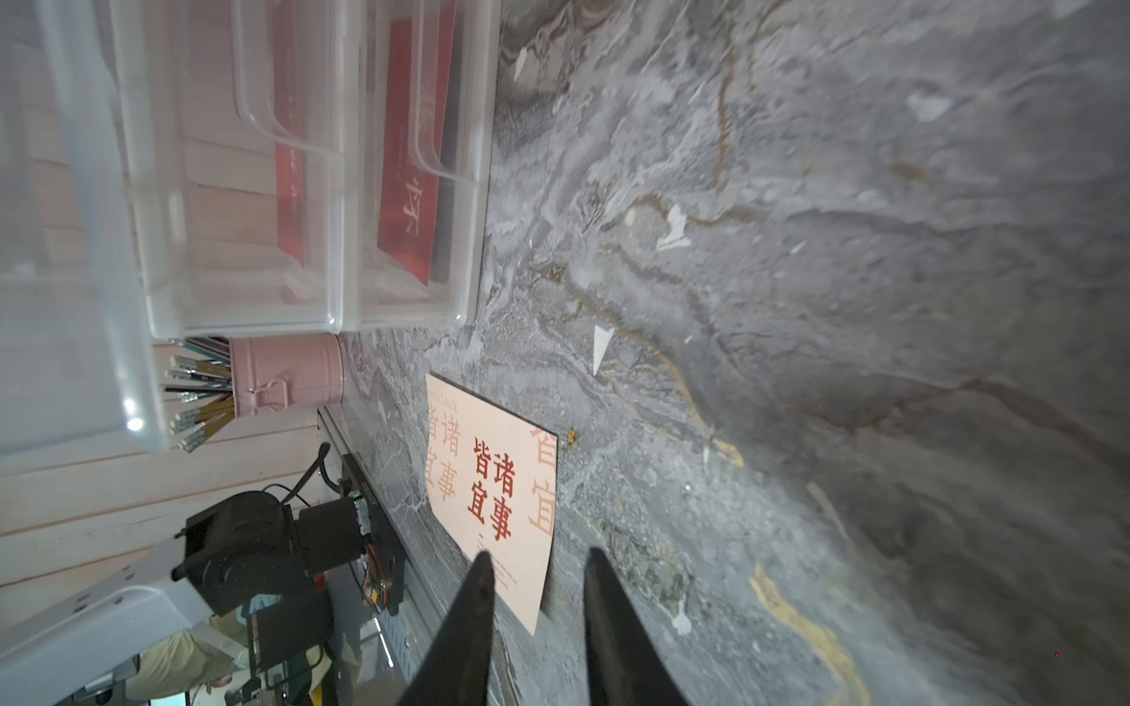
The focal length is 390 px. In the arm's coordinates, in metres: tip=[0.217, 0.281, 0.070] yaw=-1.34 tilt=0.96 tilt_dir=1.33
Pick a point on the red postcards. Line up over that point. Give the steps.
Red postcards: pixel (406, 159)
Spot straight below the gripper: (685, 502)
Error right in the picture ~ -0.130 m
Error up in the picture ~ 0.129 m
Picture right, in the arm's axes = (cos(yaw), sin(yaw)) = (cos(-1.34), sin(-1.34)) = (0.229, -0.973)
Picture up, in the arm's axes = (-sin(yaw), cos(yaw)) = (0.973, 0.229)
Move = error right * picture right + error up * picture up = -0.130 * (0.229, -0.973) + 0.129 * (0.973, 0.229) = (0.096, 0.156) m
Goal = tip + move = (0.217, 0.281) + (0.096, 0.156) = (0.313, 0.437) m
Length of the move = sqrt(0.096**2 + 0.156**2) = 0.183 m
Lined up to begin with (within 0.02 m)? 0.183 >= 0.02, so no
